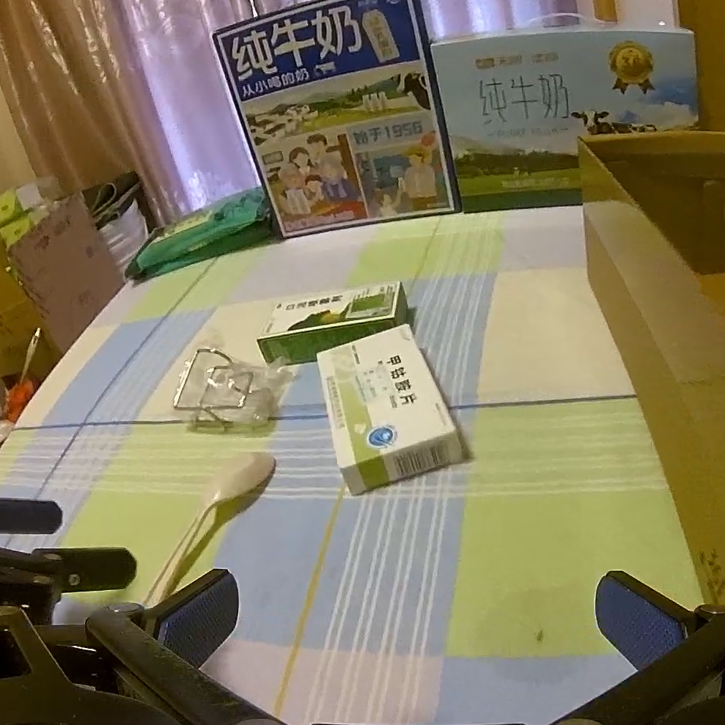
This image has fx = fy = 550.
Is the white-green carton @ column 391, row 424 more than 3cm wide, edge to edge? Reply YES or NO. YES.
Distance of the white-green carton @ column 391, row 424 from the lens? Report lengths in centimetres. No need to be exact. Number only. 33
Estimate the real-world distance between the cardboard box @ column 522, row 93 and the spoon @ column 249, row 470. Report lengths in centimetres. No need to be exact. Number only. 45
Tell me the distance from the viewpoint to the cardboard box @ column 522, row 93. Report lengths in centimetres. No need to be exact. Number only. 47
